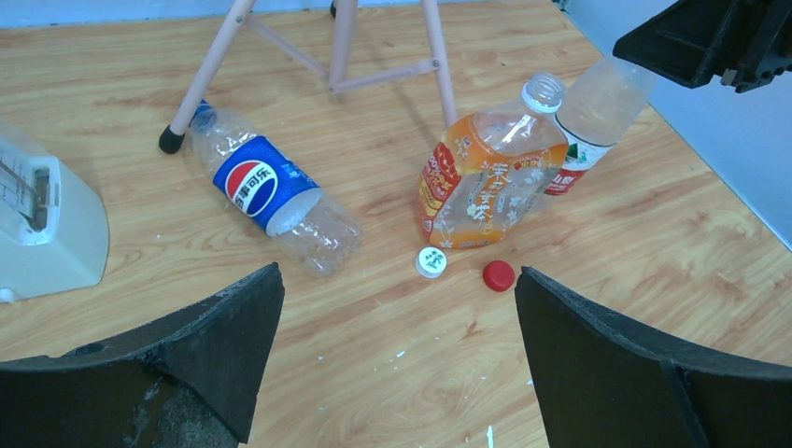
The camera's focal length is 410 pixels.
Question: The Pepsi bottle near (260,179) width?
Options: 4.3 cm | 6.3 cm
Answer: 6.3 cm

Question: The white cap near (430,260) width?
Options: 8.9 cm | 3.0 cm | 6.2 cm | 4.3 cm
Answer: 3.0 cm

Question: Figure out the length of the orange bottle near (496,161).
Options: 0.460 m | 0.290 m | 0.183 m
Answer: 0.183 m

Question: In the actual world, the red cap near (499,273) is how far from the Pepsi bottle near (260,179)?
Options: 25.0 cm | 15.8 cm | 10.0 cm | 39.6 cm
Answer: 25.0 cm

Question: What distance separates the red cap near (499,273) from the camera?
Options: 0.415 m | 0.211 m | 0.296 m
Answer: 0.415 m

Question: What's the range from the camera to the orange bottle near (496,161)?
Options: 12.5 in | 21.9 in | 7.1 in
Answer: 12.5 in

